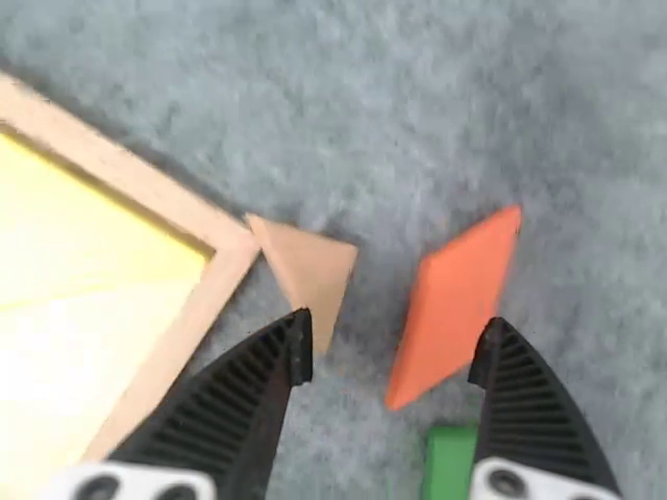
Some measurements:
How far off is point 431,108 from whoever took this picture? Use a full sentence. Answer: The camera depth at point 431,108 is 151 millimetres.
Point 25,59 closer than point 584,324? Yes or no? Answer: Yes
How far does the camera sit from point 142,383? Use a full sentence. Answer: The camera sees point 142,383 at a depth of 136 millimetres.
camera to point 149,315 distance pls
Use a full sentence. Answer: Point 149,315 is at a depth of 140 millimetres.
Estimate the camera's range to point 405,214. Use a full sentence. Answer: Seen from the camera, point 405,214 lies at a depth of 153 millimetres.
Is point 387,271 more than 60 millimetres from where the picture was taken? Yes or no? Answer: Yes
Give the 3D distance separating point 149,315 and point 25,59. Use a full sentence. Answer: The segment joining point 149,315 and point 25,59 has a length of 80 millimetres.
